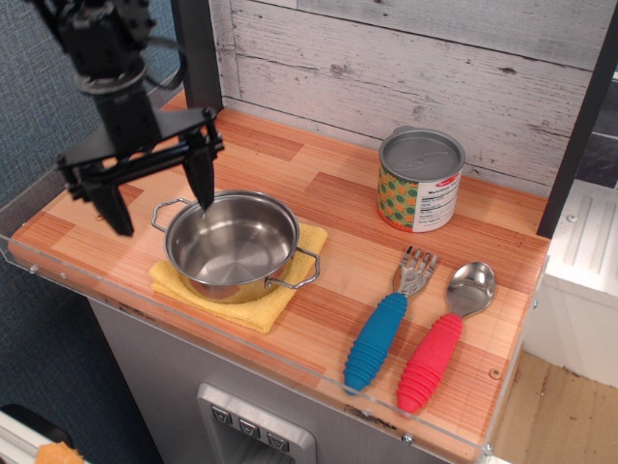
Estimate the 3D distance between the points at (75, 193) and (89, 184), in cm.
1.4
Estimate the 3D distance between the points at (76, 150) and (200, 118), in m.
0.078
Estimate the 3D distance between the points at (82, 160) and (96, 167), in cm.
1.3
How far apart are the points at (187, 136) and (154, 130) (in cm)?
2.7
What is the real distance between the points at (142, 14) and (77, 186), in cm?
11.2
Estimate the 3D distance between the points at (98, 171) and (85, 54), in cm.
8.2
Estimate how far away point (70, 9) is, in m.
0.315
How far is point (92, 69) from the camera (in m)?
0.319
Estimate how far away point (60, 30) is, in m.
0.306
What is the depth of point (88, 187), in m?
0.357
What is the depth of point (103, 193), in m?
0.363
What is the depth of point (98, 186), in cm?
35.9
